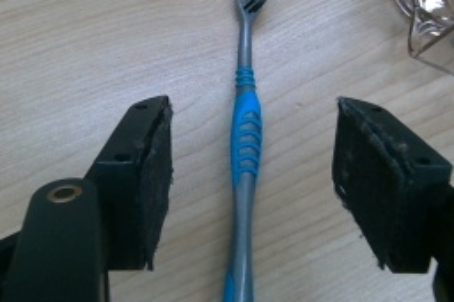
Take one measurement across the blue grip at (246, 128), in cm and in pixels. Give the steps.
Actual span ≈ 4.5 cm
Edges: (246, 68), (246, 173)
Apparent span = 173 - 68 = 105 px
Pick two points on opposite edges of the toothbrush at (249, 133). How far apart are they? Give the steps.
Actual span ≈ 1.2 cm
Edges: (230, 132), (260, 134)
Apparent span = √((260 - 230)² + (134 - 132)²) = 30 px
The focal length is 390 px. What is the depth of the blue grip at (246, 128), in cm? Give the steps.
Depth = focal length × actual span / apparent span = 390 × 4.5 / 105 = 16.7 cm
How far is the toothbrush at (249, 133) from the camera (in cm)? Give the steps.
Depth = focal length × actual span / apparent span = 390 × 1.2 / 30 = 15.6 cm
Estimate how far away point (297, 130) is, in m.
0.163
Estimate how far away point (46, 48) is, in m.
0.178
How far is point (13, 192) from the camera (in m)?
0.159
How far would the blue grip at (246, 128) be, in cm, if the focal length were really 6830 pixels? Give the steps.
Depth = focal length × actual span / apparent span = 6830 × 4.5 / 105 = 292.7 cm
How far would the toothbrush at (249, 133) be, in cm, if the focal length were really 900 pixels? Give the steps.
Depth = focal length × actual span / apparent span = 900 × 1.2 / 30 = 36.0 cm
